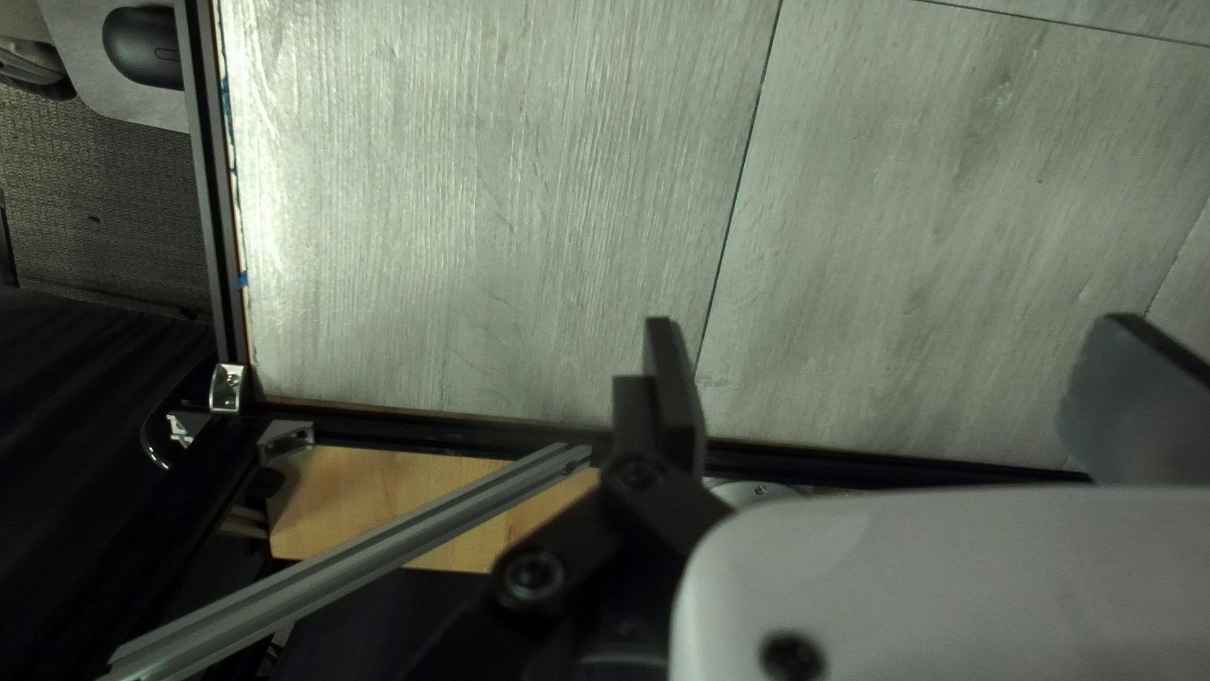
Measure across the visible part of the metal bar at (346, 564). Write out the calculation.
True size ~ 2.5 cm
Edge pixels: (338, 546), (357, 588)
Size in the image = sqrt((357 - 338)**2 + (588 - 546)**2) = 46 px
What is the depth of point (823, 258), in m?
0.447
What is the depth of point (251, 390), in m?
0.478
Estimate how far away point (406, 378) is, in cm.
48.0
